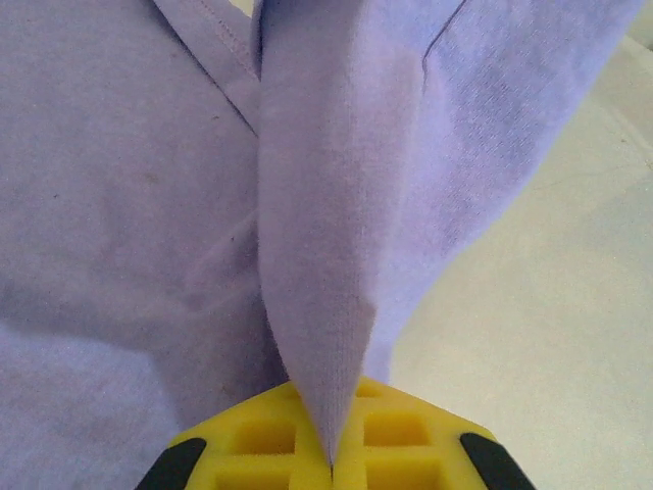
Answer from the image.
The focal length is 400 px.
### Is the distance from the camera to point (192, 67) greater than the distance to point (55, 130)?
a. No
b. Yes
b

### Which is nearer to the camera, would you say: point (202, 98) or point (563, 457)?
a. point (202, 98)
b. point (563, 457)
b

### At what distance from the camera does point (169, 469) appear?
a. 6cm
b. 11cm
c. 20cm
a

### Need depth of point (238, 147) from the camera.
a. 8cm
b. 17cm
b

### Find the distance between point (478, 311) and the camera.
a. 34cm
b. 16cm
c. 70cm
b

